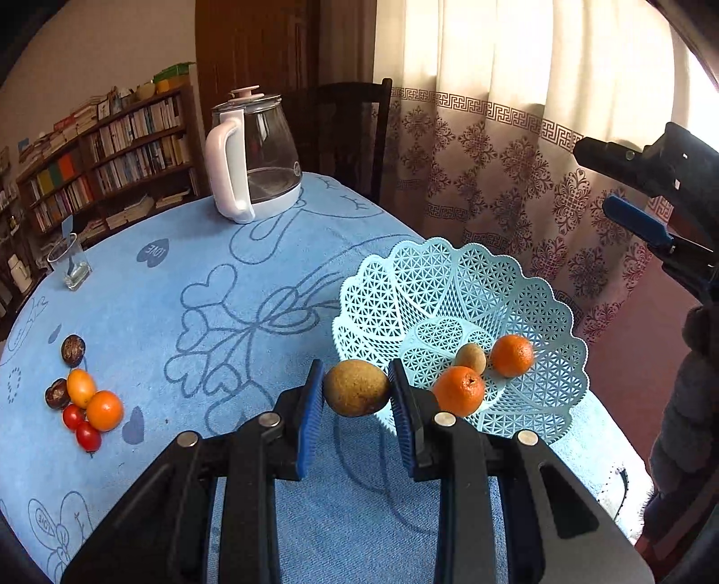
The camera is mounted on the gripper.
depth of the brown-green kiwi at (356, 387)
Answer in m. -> Approx. 0.100 meters
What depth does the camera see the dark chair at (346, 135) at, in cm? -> Approx. 108.6 centimeters
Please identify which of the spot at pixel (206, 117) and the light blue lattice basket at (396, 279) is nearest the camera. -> The light blue lattice basket at (396, 279)
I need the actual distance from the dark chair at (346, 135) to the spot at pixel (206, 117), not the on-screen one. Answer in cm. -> Approx. 108.6 centimeters
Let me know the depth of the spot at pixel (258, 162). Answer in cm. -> Approx. 34.9 centimeters
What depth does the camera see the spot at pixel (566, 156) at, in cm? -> Approx. 38.6 centimeters
